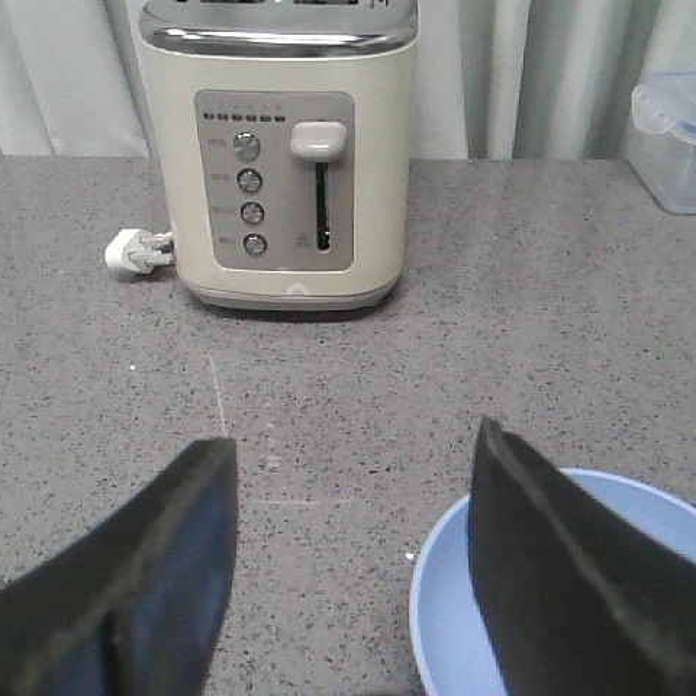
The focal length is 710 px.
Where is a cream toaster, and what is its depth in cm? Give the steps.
Position in the image: (286, 161)
Opposite edges: (155, 144), (410, 160)
Size in the image = sqrt((410 - 155)^2 + (160 - 144)^2) = 256 px
Physical size ≈ 14.5 cm
Distance = focal length * physical size / size in the image = 710 * 14.5 / 256 = 40.2 cm
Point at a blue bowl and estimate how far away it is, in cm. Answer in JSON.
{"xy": [445, 608], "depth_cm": 27.5}
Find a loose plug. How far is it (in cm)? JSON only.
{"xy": [134, 254], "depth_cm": 49.0}
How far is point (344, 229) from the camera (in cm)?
41.8
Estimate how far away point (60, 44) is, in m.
0.615
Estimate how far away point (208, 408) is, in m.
0.405
